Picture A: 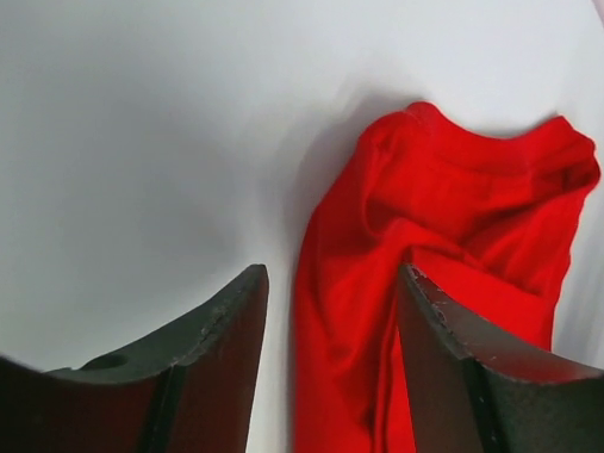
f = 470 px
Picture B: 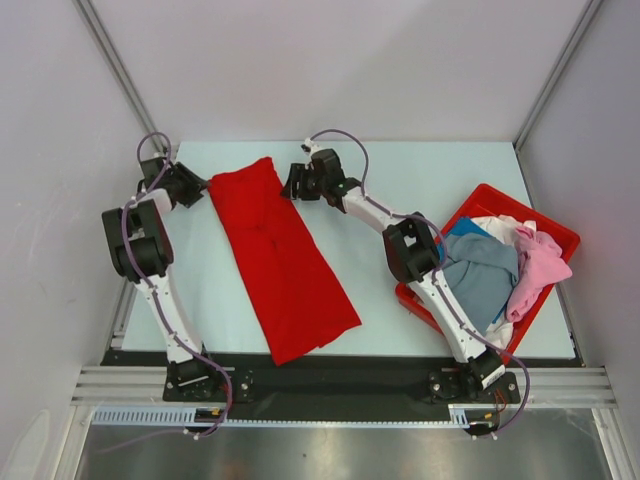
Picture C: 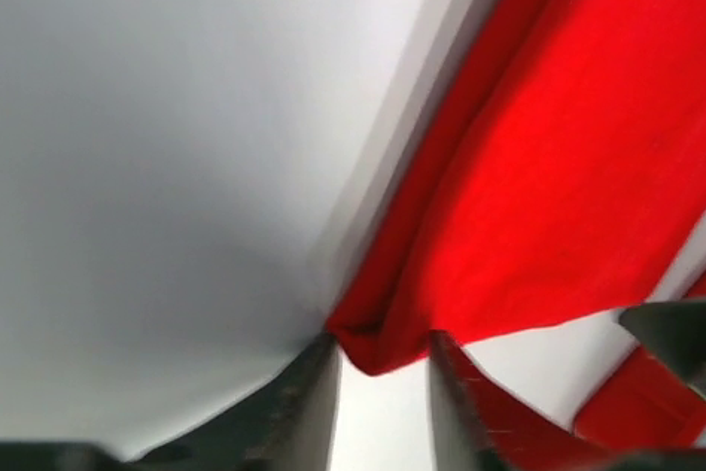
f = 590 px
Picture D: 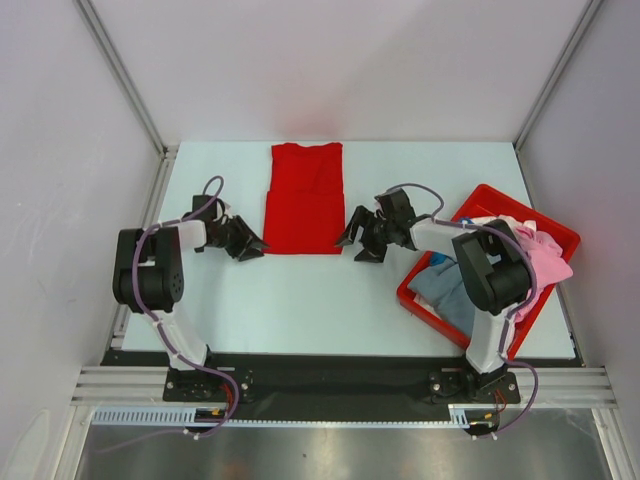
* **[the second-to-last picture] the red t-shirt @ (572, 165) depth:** 16.4 cm.
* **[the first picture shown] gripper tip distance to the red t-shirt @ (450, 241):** 8.2 cm.
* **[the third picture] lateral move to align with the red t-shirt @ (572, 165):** Right by 5.6 cm.
